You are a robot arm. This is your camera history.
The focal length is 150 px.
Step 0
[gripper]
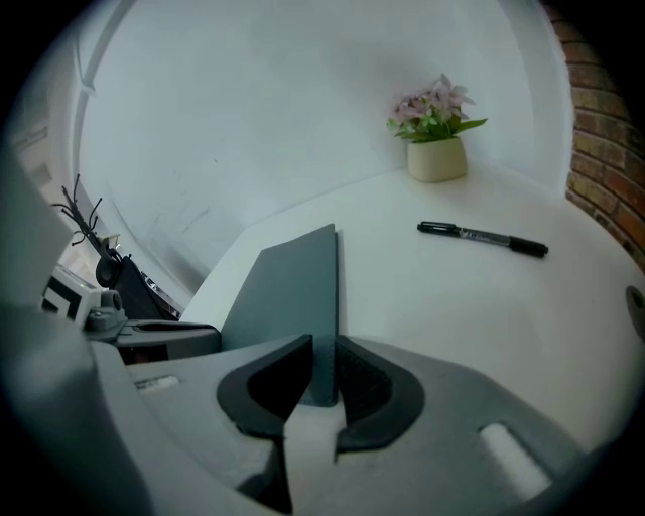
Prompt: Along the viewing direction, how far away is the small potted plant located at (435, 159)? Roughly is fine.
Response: About 22 cm

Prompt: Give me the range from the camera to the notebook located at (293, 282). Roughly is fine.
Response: About 17 cm

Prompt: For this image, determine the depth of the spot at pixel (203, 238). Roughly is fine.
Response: About 62 cm

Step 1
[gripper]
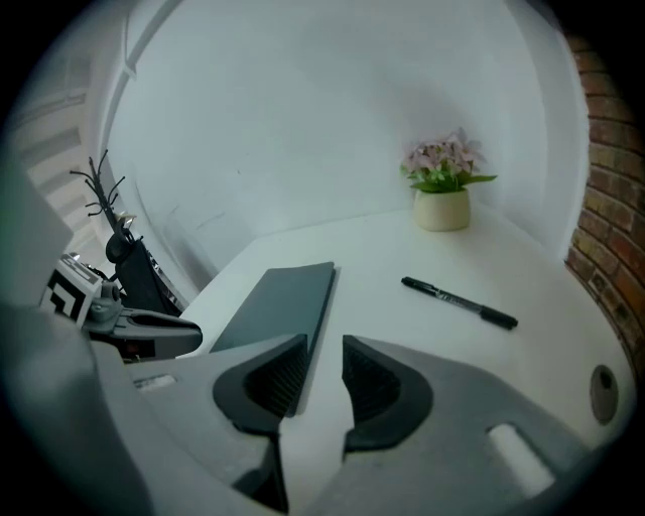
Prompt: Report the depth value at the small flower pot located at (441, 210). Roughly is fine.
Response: About 26 cm

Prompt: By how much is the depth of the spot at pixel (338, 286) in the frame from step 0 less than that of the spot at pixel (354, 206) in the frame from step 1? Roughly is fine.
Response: 30 cm

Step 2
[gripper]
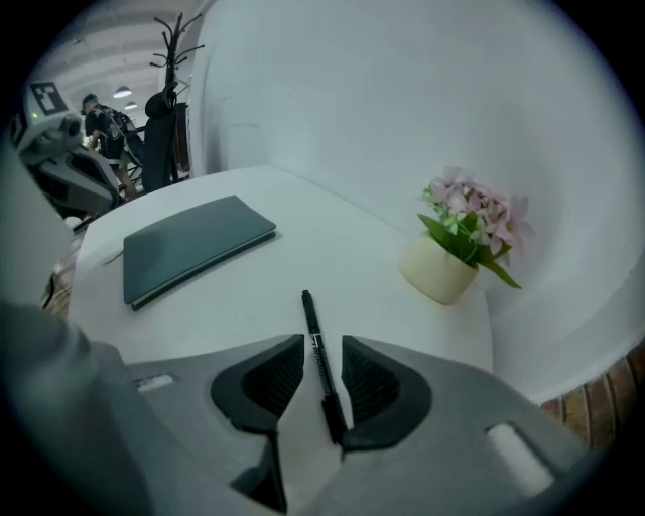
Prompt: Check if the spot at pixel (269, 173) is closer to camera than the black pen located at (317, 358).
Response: No

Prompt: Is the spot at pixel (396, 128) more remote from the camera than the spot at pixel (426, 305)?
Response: Yes

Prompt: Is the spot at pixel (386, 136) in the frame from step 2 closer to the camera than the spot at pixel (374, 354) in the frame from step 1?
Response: No

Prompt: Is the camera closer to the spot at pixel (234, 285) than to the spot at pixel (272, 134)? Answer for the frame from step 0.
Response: Yes

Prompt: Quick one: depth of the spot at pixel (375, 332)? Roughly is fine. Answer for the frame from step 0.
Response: About 11 cm

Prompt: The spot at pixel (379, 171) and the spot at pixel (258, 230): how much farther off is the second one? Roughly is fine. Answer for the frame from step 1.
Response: About 21 cm

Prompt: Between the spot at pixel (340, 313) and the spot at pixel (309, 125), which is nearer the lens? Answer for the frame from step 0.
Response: The spot at pixel (340, 313)

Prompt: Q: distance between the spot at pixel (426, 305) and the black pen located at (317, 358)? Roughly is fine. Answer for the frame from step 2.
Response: About 19 cm

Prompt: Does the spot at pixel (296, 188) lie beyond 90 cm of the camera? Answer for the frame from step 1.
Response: No

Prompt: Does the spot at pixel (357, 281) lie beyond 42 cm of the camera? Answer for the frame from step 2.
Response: No

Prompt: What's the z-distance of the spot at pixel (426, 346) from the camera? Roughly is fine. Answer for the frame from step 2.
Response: About 16 cm

